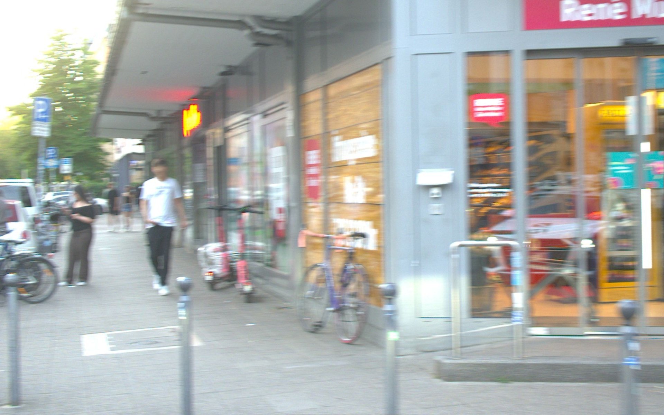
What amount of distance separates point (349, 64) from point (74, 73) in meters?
68.7

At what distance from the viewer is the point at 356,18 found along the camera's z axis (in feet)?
36.9

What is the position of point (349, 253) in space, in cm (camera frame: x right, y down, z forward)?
(20, 50, 1192)

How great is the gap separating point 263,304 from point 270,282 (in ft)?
7.34

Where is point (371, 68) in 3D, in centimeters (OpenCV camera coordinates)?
(38, -121, 1078)

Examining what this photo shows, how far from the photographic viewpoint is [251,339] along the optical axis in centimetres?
1123

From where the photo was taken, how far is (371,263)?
1103cm

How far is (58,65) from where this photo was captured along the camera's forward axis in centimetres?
7930

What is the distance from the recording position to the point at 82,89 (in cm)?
7859

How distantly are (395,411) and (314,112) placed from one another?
286 inches

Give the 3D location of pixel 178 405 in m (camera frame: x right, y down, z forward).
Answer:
(-1.05, 1.39, 8.20)

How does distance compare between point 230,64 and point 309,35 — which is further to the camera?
point 230,64

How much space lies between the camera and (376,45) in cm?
1062

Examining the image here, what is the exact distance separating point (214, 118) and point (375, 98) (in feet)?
43.9

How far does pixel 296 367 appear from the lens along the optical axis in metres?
9.44

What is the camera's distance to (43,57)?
78.8m

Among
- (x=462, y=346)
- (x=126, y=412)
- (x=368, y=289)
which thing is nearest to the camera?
(x=126, y=412)

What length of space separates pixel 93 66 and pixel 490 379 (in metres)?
73.1

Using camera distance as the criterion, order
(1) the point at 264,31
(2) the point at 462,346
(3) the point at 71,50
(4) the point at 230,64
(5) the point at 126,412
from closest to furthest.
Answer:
1. (5) the point at 126,412
2. (2) the point at 462,346
3. (1) the point at 264,31
4. (4) the point at 230,64
5. (3) the point at 71,50

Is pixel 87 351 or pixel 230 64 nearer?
pixel 87 351

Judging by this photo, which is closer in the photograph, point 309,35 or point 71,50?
point 309,35

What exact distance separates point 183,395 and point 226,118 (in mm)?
13981

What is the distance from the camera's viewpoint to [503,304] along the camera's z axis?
9569 millimetres
